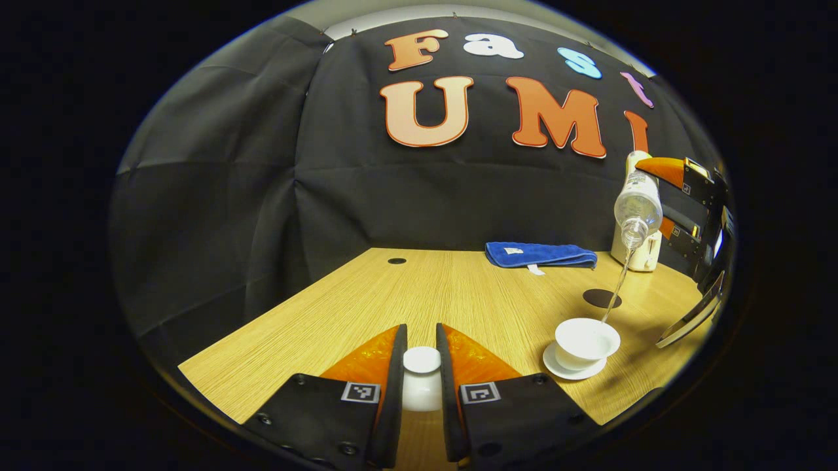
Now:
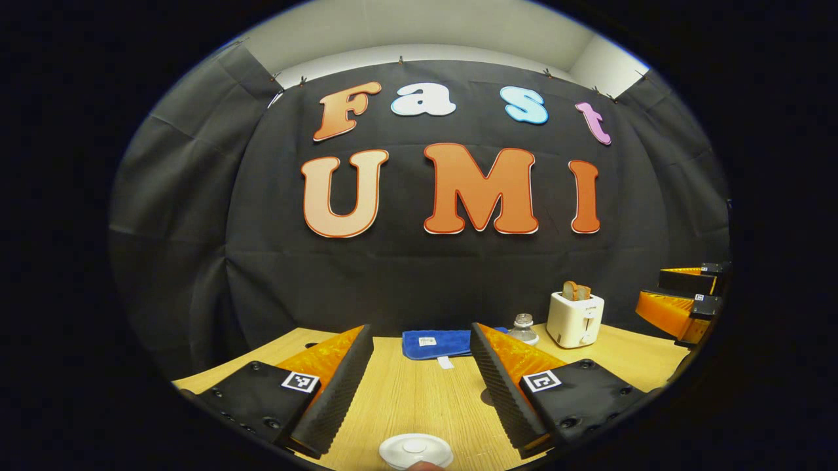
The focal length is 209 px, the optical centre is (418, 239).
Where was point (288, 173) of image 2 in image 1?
[362, 99]
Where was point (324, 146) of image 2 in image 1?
[401, 75]
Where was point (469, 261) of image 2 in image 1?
[552, 177]
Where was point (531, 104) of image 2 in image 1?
[586, 64]
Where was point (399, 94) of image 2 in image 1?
[467, 40]
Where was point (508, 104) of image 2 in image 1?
[567, 60]
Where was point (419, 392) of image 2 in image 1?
[526, 292]
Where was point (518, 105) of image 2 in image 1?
[575, 62]
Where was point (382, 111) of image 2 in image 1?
[455, 50]
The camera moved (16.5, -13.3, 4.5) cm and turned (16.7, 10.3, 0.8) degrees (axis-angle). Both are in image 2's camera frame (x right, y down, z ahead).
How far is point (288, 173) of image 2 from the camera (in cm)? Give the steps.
Same point in image 1: (362, 99)
Lens distortion: too large to triangulate
Depth by eye ≈ 64.2 cm
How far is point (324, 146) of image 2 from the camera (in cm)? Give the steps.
Same point in image 1: (401, 75)
Lens distortion: too large to triangulate
Depth by eye ≈ 63.7 cm
